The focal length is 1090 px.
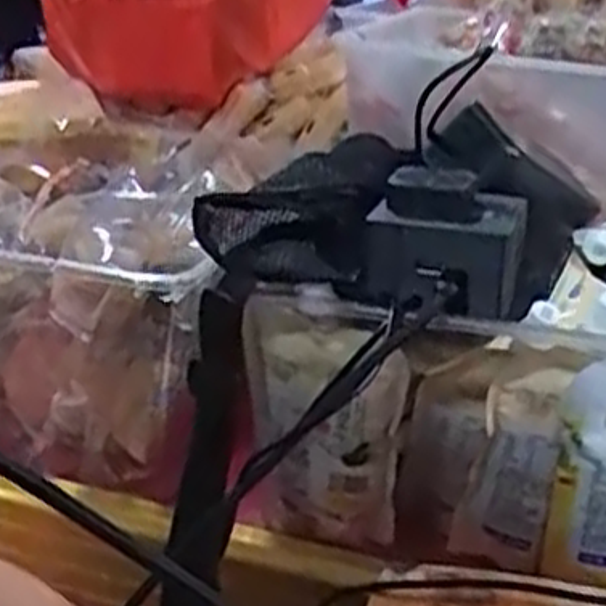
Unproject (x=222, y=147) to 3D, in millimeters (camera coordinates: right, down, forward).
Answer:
(-59, -115, 805)

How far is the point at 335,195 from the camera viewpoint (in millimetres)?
591

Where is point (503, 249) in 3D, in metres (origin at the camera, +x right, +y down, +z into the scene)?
(0.093, -0.025, 0.503)

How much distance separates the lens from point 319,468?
1.847 feet

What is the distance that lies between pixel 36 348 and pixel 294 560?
0.200m

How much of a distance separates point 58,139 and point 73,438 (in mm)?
301

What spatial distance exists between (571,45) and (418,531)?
1.442ft

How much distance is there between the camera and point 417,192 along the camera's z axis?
0.535m

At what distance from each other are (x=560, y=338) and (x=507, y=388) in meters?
0.041

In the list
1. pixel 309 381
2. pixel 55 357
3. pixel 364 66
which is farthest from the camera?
pixel 364 66

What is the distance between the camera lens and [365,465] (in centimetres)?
54.6

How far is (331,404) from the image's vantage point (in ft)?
1.562

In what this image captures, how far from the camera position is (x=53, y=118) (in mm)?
826

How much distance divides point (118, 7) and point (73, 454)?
348 millimetres

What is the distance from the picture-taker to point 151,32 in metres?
0.799

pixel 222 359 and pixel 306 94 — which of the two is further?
pixel 306 94

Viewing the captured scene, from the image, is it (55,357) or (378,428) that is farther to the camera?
(55,357)

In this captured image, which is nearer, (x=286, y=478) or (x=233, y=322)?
(x=233, y=322)

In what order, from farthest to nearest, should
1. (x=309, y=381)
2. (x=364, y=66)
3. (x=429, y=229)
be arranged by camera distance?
(x=364, y=66)
(x=309, y=381)
(x=429, y=229)

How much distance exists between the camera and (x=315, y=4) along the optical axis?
36.43 inches

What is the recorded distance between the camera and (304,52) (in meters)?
0.879

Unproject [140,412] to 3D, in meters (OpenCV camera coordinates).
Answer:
(-0.089, 0.060, 0.606)

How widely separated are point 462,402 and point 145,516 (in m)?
0.175
